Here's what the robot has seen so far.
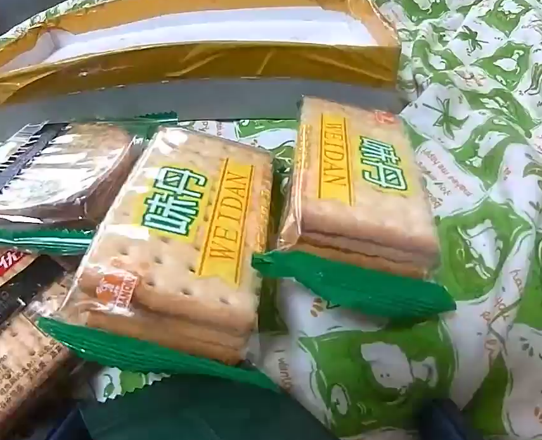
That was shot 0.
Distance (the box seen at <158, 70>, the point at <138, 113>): 28 mm
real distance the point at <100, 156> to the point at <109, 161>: 7 mm
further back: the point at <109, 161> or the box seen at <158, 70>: the box seen at <158, 70>
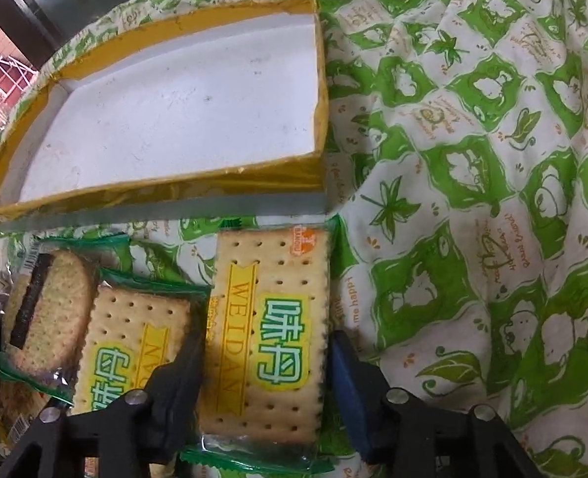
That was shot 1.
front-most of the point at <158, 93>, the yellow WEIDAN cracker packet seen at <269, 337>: the yellow WEIDAN cracker packet seen at <269, 337>
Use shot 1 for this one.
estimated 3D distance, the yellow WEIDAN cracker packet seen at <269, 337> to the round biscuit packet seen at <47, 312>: 121 mm
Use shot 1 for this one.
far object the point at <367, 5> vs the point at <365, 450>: the point at <367, 5>
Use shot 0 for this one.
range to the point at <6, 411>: 75 mm
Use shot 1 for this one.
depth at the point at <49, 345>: 108 mm
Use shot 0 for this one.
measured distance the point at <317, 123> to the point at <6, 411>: 142 mm
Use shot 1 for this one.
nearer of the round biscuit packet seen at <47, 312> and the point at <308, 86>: the round biscuit packet seen at <47, 312>
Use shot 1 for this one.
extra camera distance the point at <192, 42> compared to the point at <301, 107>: 51 mm
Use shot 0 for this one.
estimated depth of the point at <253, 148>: 152 mm
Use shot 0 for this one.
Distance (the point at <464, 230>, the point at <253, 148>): 85 mm
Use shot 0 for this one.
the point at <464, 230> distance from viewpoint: 129 mm
